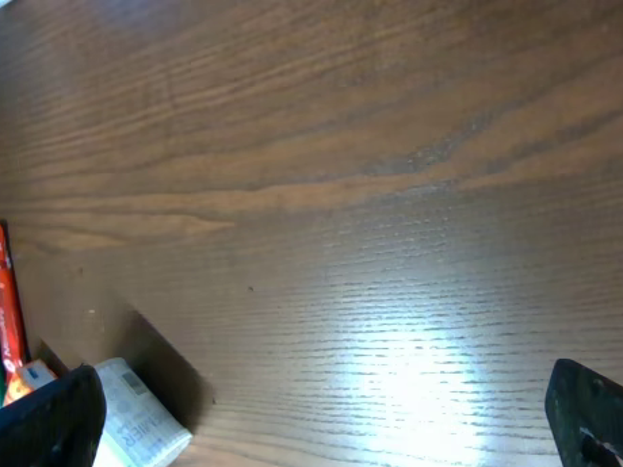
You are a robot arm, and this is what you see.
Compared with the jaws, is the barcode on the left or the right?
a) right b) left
b) left
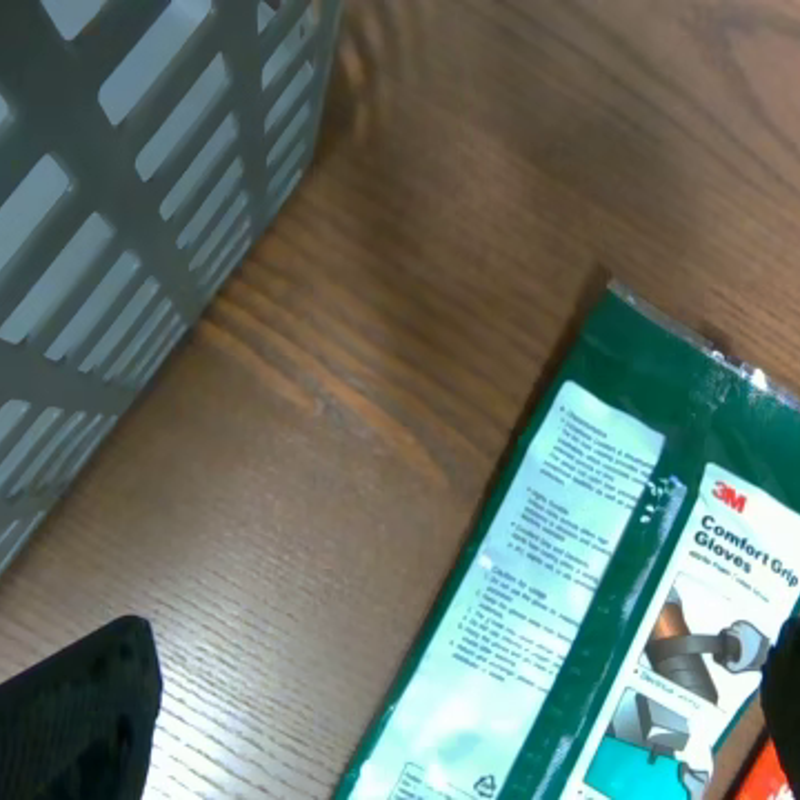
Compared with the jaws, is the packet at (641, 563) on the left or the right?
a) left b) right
b) right
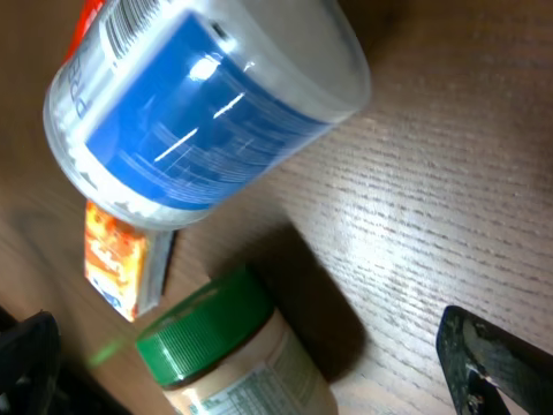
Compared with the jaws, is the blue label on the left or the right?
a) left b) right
a) left
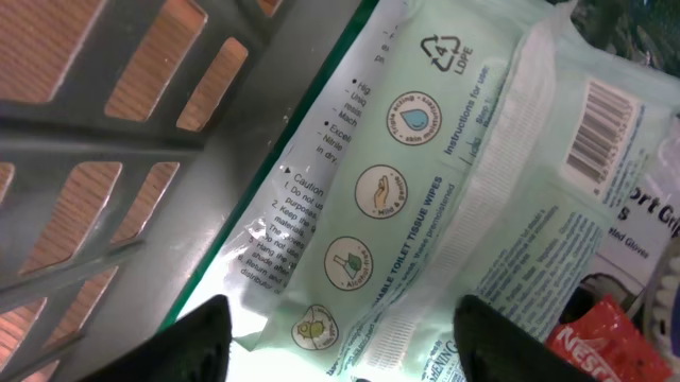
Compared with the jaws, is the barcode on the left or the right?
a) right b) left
a) right
